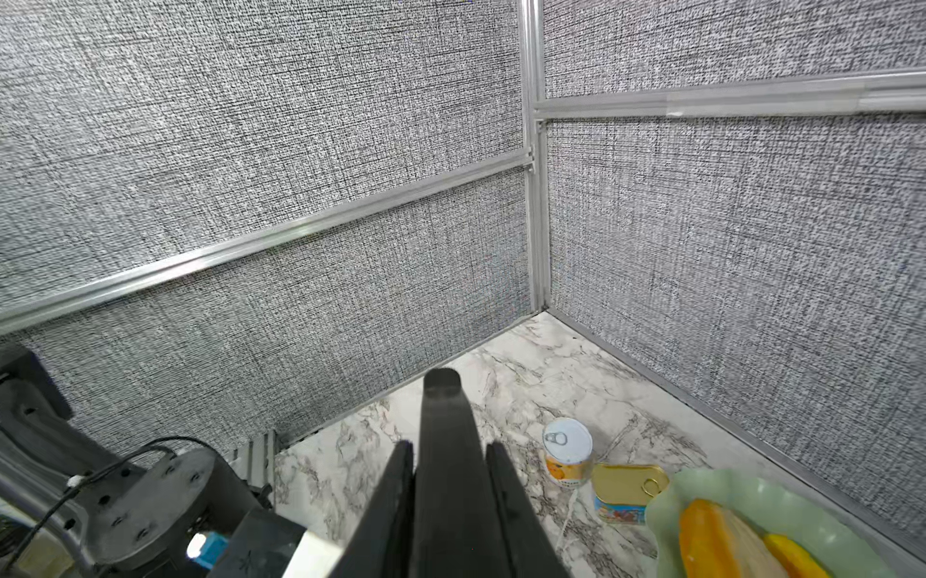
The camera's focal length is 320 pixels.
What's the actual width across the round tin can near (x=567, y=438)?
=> 0.069 m
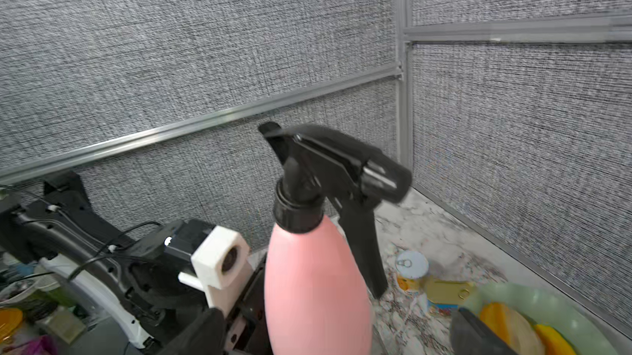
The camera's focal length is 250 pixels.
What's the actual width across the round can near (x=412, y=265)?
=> 0.064 m
